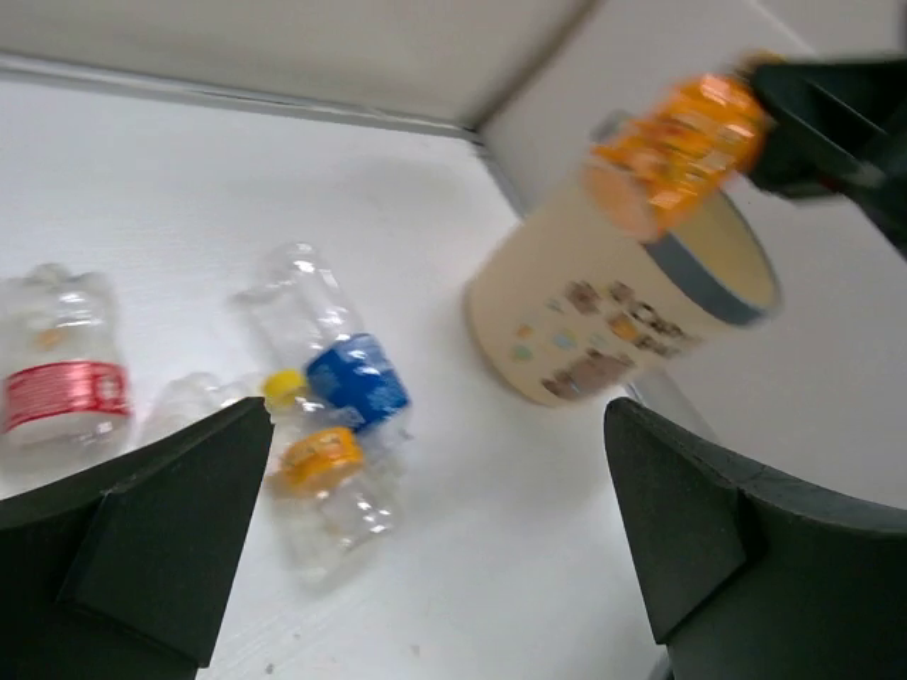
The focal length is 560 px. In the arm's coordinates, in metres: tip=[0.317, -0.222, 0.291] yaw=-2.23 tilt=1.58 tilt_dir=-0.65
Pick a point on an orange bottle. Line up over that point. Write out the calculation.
Orange bottle: at (666, 142)
Going straight down, the gripper lands at: (178, 623)
Offset right in the picture ~ 0.108 m
Offset up in the picture ~ 0.177 m
Picture right, in the arm's axes = (cos(yaw), sin(yaw)) = (cos(-2.23), sin(-2.23)) = (-0.612, -0.790)
Picture up, in the arm's axes = (-sin(yaw), cos(yaw)) = (0.790, -0.612)
Move = offset right * picture right + offset up * picture up = 0.108 * (-0.612, -0.790) + 0.177 * (0.790, -0.612) = (0.074, -0.194) m
Goal = tip + move = (0.317, -0.222) + (0.074, -0.194) = (0.391, -0.416) m
Distance to move = sqrt(0.074**2 + (-0.194)**2) = 0.208 m
Lined up already (within 0.02 m)? 0.208 >= 0.02, so no
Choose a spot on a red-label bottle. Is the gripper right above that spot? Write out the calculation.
Red-label bottle: at (64, 383)
Going straight down, the gripper lands at: (178, 623)
Offset right in the picture ~ -0.105 m
Offset up in the picture ~ 0.097 m
Picture right, in the arm's axes = (cos(yaw), sin(yaw)) = (cos(-2.23), sin(-2.23)) = (-0.612, -0.790)
Picture up, in the arm's axes = (-sin(yaw), cos(yaw)) = (0.790, -0.612)
Move = offset right * picture right + offset up * picture up = -0.105 * (-0.612, -0.790) + 0.097 * (0.790, -0.612) = (0.141, 0.024) m
Goal = tip + move = (0.317, -0.222) + (0.141, 0.024) = (0.458, -0.198) m
Distance to move = sqrt(0.141**2 + 0.024**2) = 0.143 m
Lined up (within 0.02 m)? 0.143 >= 0.02, so no
